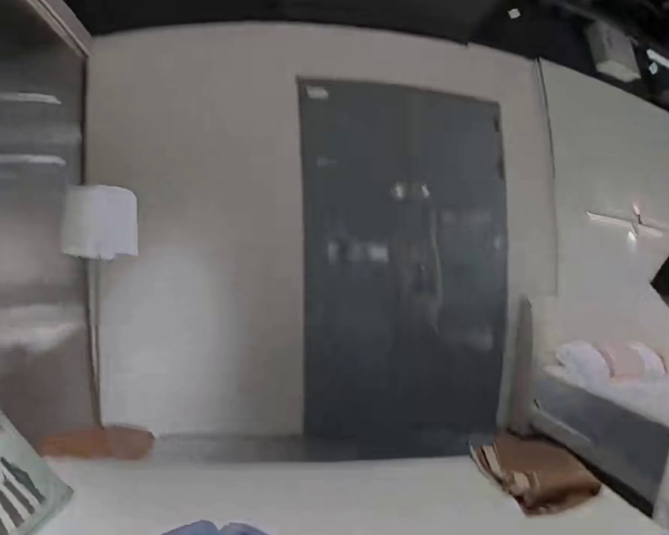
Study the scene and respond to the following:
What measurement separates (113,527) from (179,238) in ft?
6.78

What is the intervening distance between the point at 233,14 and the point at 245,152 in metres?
1.04

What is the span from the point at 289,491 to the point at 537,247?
8.979 ft

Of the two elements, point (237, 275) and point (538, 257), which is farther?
point (538, 257)

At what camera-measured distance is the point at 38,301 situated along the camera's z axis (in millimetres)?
1756

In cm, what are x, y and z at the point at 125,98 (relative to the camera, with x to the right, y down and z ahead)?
(-128.3, -119.1, 252.2)

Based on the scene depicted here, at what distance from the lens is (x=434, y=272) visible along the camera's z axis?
2871 mm

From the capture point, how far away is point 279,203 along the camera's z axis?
2.68m

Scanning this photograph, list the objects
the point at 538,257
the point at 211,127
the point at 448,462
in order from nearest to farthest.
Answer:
the point at 448,462
the point at 211,127
the point at 538,257

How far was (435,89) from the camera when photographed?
9.532ft

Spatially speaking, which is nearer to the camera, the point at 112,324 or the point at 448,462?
the point at 448,462

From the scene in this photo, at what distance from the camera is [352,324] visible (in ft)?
9.05

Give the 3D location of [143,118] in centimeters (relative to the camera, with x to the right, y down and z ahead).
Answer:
(-116.4, -102.3, 253.8)

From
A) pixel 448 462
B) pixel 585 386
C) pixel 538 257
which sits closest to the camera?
pixel 448 462

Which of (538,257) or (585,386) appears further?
(538,257)

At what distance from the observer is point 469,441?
9.312 feet

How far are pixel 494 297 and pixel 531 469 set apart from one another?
2.13 m

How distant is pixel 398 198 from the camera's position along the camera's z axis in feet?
9.29

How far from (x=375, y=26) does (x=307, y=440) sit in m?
2.87

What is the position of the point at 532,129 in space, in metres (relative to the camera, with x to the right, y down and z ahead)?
(1.519, -1.091, 3.047)

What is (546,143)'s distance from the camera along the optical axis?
306.6 cm

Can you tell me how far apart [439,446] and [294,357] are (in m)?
1.17

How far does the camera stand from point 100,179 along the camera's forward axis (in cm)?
246.7
